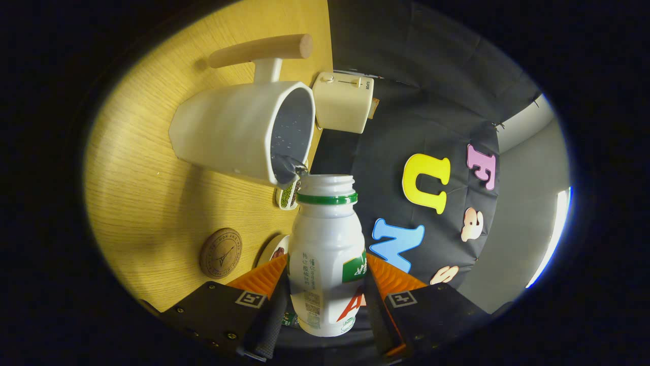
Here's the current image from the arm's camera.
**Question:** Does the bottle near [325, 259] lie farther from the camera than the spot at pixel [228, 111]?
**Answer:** Yes.

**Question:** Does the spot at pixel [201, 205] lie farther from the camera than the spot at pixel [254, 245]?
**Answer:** No.

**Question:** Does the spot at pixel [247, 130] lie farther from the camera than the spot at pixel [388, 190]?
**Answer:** No.

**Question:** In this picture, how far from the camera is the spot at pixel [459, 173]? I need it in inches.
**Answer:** 25.2

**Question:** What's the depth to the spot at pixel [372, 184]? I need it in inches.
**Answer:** 26.4

